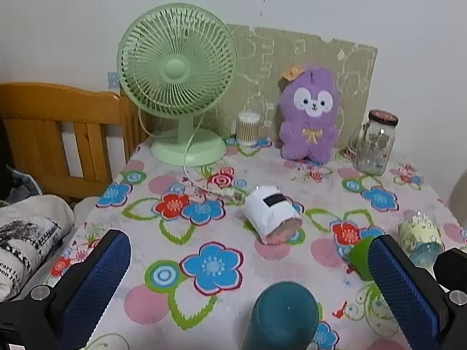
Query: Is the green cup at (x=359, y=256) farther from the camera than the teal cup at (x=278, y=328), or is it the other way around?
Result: The green cup
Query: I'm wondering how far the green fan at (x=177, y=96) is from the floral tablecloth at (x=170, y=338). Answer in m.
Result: ~0.38m
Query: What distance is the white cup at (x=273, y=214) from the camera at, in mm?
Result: ~388mm
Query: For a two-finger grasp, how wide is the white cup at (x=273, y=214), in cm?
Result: ~7cm
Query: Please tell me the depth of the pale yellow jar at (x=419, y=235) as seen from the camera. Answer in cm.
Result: ~35cm
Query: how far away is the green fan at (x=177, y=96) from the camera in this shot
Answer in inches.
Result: ~19in
